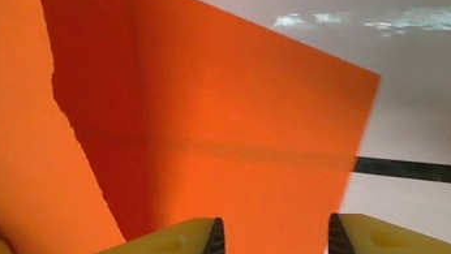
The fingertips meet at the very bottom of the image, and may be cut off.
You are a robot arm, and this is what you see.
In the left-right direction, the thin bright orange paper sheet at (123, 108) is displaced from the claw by 5 centimeters to the left.
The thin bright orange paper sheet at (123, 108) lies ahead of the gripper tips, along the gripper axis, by 7 centimeters.
